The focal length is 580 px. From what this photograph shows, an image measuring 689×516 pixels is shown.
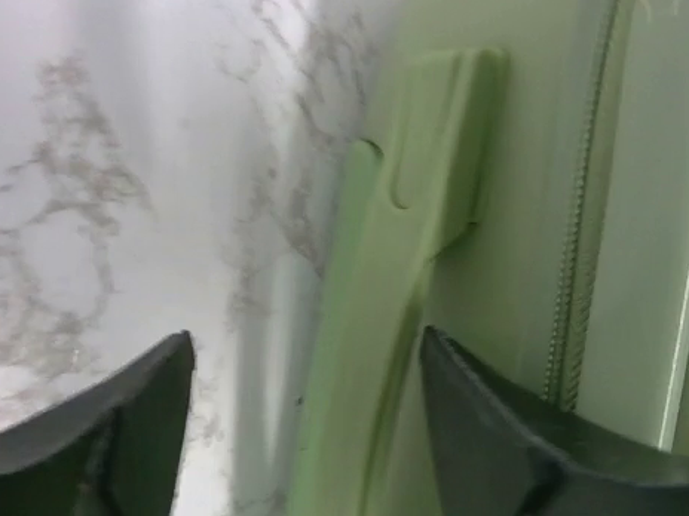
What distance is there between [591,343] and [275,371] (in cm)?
14.1

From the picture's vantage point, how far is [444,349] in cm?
13.0

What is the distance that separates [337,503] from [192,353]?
0.179ft

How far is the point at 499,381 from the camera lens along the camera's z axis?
10.8 cm

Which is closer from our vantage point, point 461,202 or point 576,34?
point 576,34

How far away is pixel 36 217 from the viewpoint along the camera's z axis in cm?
15.8

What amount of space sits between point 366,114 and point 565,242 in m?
0.133

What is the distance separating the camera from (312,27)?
21.0cm

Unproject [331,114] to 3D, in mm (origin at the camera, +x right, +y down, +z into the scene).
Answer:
(-5, -54, 222)

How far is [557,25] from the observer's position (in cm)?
12.4

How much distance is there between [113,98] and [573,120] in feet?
0.411

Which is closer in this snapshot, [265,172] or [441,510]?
[441,510]

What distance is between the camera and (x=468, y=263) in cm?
14.0

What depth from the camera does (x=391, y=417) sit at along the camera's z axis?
0.143 metres

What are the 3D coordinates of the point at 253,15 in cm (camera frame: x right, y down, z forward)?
(-3.1, -8.1, 19.4)

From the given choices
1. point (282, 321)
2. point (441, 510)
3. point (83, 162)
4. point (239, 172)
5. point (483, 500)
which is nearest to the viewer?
point (483, 500)

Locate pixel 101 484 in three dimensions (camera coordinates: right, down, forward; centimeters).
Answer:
(-3.6, 3.3, 8.3)

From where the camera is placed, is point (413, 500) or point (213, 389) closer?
point (413, 500)

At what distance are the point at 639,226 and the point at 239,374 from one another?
0.152 meters

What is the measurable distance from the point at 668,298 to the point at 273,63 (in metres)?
0.151

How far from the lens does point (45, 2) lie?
15.2 cm

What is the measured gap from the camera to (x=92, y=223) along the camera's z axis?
0.168 m

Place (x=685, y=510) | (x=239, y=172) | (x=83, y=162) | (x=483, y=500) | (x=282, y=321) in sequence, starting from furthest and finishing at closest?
(x=282, y=321), (x=239, y=172), (x=83, y=162), (x=483, y=500), (x=685, y=510)
